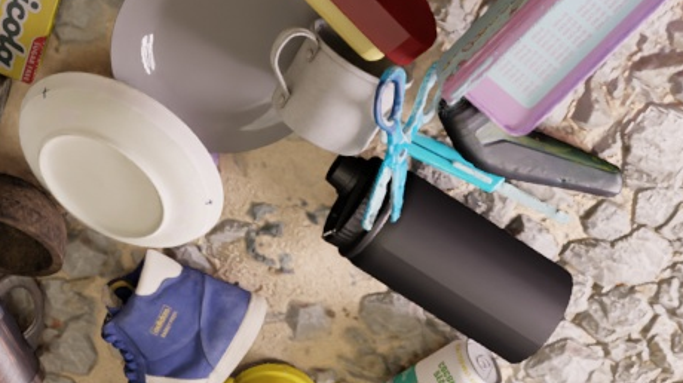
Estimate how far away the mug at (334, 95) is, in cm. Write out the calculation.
Edges: (323, 21), (323, 150)
Actual size across the line of sight ~ 9.4 cm
Apparent size = 150 - 21 = 129 px
Focal length ~ 1360 px
Distance from the camera = focal length * actual size / apparent size = 1360 * 9.4 / 129 = 99.1 cm
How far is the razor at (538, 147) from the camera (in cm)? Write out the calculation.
Edges: (437, 115), (620, 191)
Actual size across the line of sight ~ 14.7 cm
Apparent size = sqrt((620 - 437)**2 + (191 - 115)**2) = 198 px
Distance from the camera = focal length * actual size / apparent size = 1360 * 14.7 / 198 = 101.0 cm
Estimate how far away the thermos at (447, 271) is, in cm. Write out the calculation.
Edges: (326, 178), (560, 324)
Actual size across the line of sight ~ 21.3 cm
Apparent size = sqrt((560 - 326)**2 + (324 - 178)**2) = 276 px
Distance from the camera = focal length * actual size / apparent size = 1360 * 21.3 / 276 = 105.0 cm
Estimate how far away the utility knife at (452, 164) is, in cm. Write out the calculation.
Edges: (362, 222), (567, 215)
Actual size across the line of sight ~ 15.8 cm
Apparent size = sqrt((567 - 362)**2 + (222 - 215)**2) = 205 px
Distance from the camera = focal length * actual size / apparent size = 1360 * 15.8 / 205 = 104.8 cm
